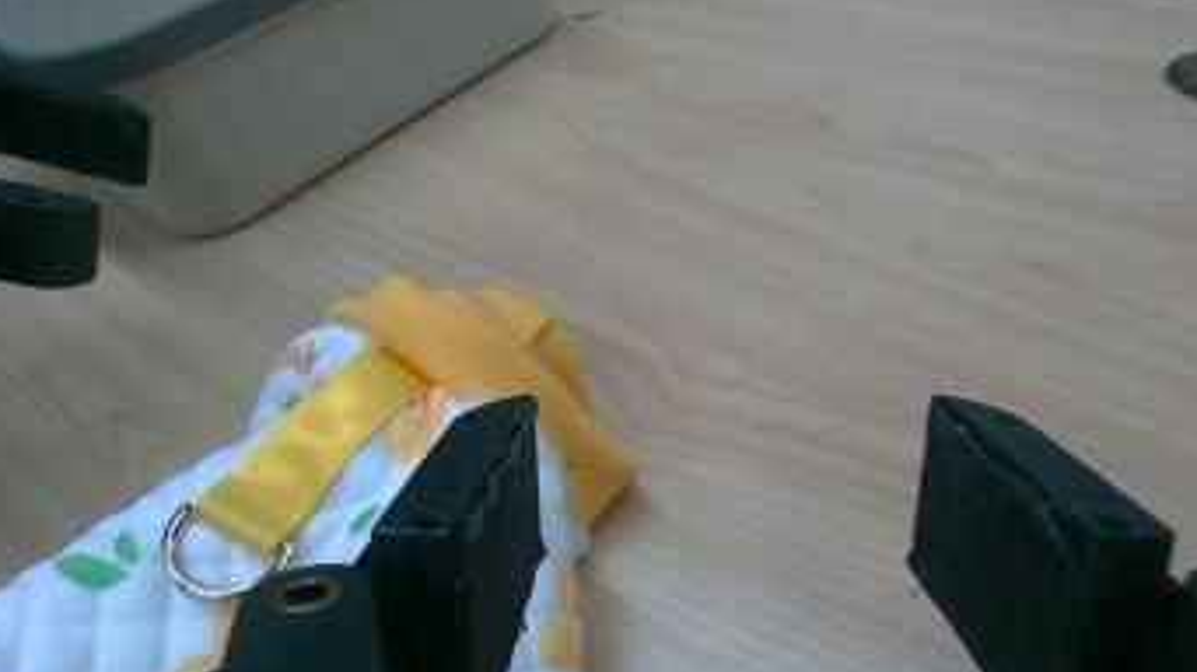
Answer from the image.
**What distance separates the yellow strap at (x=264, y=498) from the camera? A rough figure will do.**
16 centimetres

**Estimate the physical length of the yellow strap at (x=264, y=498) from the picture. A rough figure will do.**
5 centimetres

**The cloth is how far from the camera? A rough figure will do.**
14 centimetres

